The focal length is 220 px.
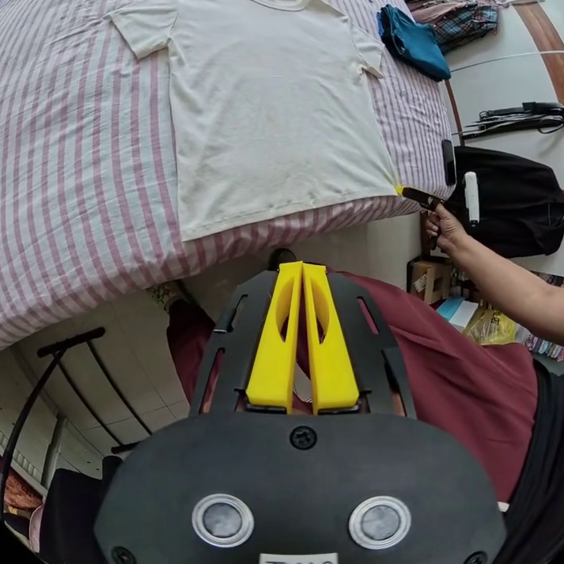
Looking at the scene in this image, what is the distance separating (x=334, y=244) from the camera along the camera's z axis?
1341mm

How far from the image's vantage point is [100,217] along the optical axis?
299mm

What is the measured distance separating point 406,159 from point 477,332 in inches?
59.80

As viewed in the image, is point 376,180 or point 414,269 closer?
point 376,180

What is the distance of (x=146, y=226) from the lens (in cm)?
34.3

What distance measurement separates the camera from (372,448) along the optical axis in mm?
45

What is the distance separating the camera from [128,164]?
30.3cm

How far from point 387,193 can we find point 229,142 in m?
0.444

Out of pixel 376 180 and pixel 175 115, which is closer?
pixel 175 115

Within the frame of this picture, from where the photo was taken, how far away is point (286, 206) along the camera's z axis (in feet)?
1.438

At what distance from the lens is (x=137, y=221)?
333mm

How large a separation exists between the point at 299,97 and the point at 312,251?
0.931 meters

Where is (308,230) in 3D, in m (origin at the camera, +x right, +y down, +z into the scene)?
(0.062, -0.120, 0.506)

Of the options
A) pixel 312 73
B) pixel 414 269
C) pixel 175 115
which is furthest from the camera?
pixel 414 269

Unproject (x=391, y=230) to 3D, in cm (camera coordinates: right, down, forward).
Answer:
(86.0, -39.5, 157.6)

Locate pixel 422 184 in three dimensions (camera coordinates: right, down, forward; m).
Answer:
(0.504, -0.343, 0.648)

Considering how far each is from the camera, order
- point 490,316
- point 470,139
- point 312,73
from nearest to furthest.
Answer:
point 312,73 < point 470,139 < point 490,316

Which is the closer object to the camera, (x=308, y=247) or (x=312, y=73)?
(x=312, y=73)

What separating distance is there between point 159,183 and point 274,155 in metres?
0.230

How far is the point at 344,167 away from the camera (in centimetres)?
48.2

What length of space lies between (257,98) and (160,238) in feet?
1.120

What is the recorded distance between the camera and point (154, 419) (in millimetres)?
1020

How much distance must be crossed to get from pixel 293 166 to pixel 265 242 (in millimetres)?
175
